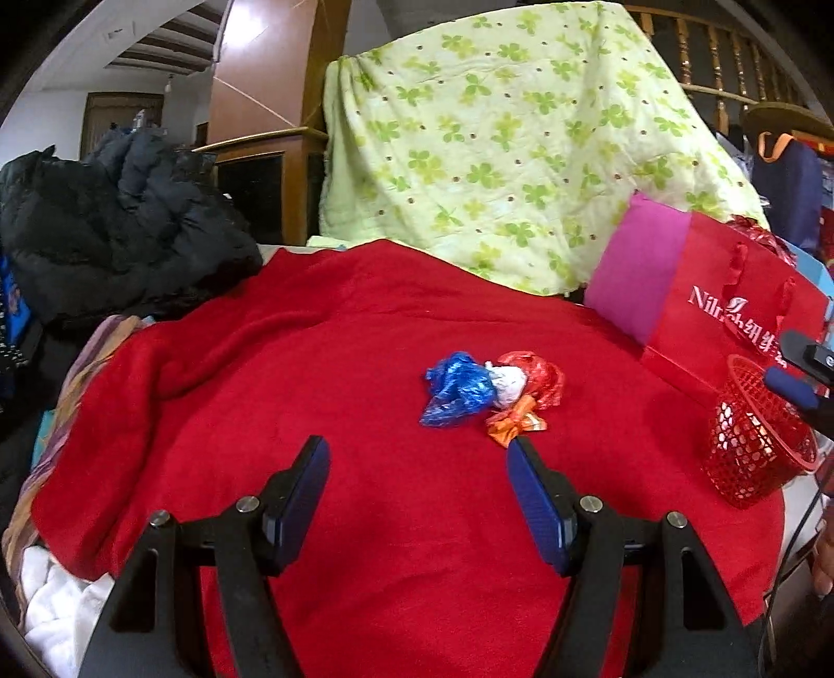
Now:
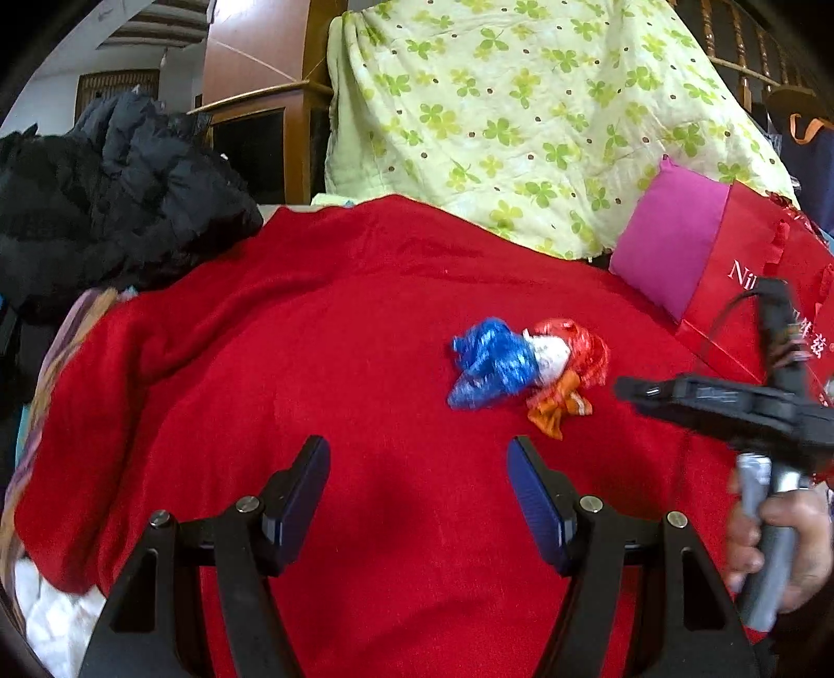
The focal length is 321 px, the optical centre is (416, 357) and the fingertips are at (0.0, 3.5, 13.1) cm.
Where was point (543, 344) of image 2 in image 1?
[502, 372]
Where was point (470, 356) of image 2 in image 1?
[440, 383]
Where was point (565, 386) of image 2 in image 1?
[522, 407]
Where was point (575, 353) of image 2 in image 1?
[532, 380]
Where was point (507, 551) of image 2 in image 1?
[483, 554]
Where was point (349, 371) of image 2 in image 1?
[340, 396]
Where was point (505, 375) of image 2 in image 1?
[467, 398]
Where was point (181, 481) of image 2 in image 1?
[194, 485]
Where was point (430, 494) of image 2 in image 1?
[410, 502]
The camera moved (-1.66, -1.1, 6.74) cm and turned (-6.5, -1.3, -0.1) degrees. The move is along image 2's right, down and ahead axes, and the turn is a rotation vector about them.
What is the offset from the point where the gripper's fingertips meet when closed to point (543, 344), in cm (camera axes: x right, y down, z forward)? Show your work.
Match in image 1: (502, 372)
Lens distortion: too large to triangulate
Estimated depth ≈ 30.7 cm
Right of the camera ≈ 13.0 cm
Down from the camera ≈ -1.3 cm
From the fingertips = (right, down, depth) − fingertips = (13.0, -1.3, 30.7) − (0.0, 3.5, 13.1) = (13.0, -4.8, 17.6) cm
Would closing now pinch that exact spot? no
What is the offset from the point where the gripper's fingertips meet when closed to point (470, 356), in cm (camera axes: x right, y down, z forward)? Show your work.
Match in image 1: (440, 383)
Lens distortion: small
Without the rotation = (440, 383) rotated by (6.5, 1.3, 0.1) degrees = (447, 347)
Disparity in x = 447 − 470 = -23 px
Pixels from centre = 447 − 416 = 31 px
Depth = (focal length × move right − pixels from centre × move ahead) / disparity = (321 × (-1.66) − 31 × 6.74) / (-23) = (-532.86 − 208.94) / (-23) = -741.8 / (-23) = 32.3 cm
Right of the camera ≈ 5.6 cm
Down from the camera ≈ -0.1 cm
From the fingertips = (right, down, depth) − fingertips = (5.6, -0.1, 32.3) − (0.0, 3.5, 13.1) = (5.6, -3.6, 19.2) cm
Would closing now pinch that exact spot? no
